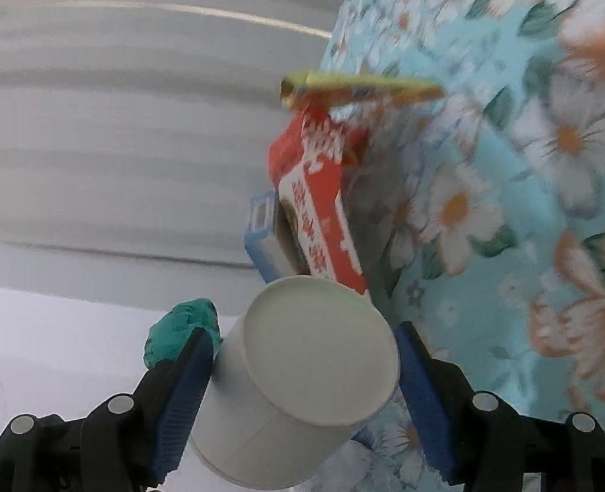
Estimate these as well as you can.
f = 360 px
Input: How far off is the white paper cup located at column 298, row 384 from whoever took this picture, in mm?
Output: 97 mm
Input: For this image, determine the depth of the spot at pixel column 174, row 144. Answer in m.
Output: 1.234 m
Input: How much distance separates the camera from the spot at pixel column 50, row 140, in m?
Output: 1.089 m
